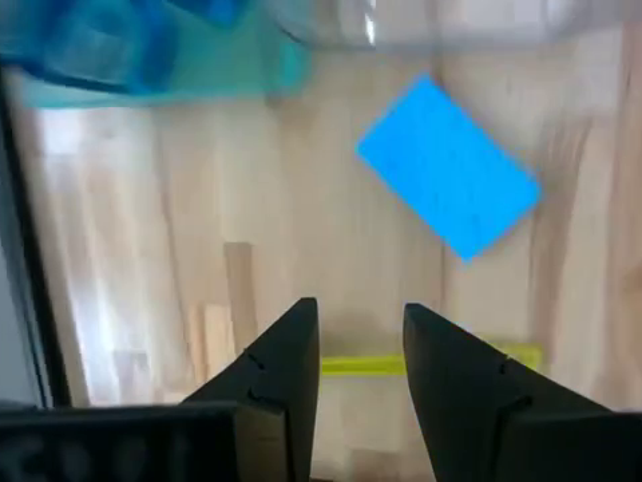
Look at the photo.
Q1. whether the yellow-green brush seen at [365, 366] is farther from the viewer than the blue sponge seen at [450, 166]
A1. yes

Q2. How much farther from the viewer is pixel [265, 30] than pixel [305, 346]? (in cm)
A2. 21.9 centimetres

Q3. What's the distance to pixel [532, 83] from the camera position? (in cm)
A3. 26.1 centimetres

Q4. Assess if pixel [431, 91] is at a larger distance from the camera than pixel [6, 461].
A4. yes

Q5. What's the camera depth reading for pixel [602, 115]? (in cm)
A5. 25.4 centimetres

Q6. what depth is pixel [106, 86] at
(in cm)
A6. 28.7 centimetres

